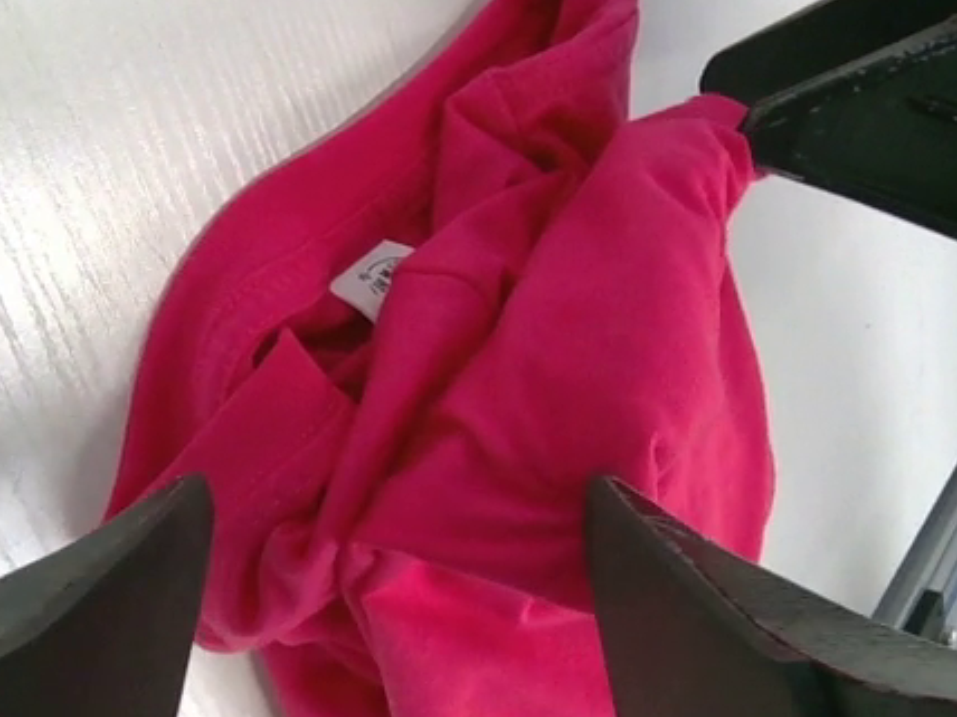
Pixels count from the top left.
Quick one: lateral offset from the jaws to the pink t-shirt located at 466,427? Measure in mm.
I'd say 16 millimetres right.

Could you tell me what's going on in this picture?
A crumpled piece of bright pinkish-red fabric lies on a pale surface, with a small printed tag showing among its folds. Dark gripper parts reach in from the upper right and along the bottom, and the upper one meets a fold of the cloth.

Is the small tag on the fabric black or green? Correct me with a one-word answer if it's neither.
White

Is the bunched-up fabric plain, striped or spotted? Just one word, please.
Plain

